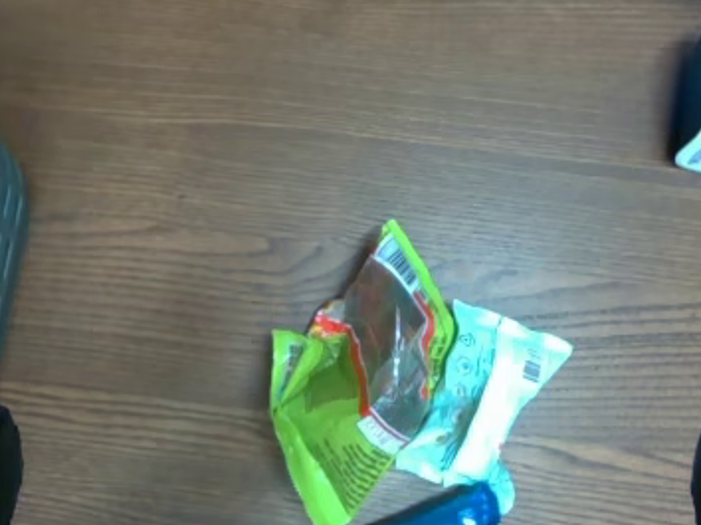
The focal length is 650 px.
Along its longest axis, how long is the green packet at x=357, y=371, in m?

Approximately 0.146 m.

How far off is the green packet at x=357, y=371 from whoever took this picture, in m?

Maybe 0.408 m.

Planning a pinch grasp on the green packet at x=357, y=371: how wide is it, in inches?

roughly 4.0 in

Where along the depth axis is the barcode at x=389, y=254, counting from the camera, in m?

Looks like 0.431 m.

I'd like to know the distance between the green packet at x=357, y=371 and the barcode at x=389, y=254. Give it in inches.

Estimated: 3.1 in.

